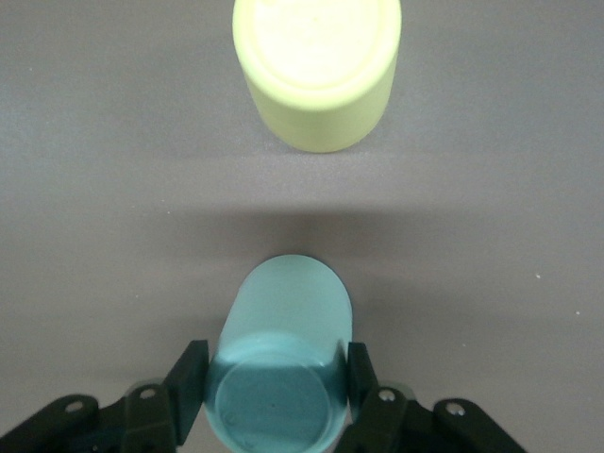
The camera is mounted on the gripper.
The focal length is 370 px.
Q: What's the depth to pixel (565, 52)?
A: About 7.4 inches from the camera.
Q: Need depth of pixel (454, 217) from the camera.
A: 8.0 inches, roughly.
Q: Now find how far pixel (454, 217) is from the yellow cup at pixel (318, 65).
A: The distance is about 4.9 inches.
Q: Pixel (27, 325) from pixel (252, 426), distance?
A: It's about 7.2 inches.
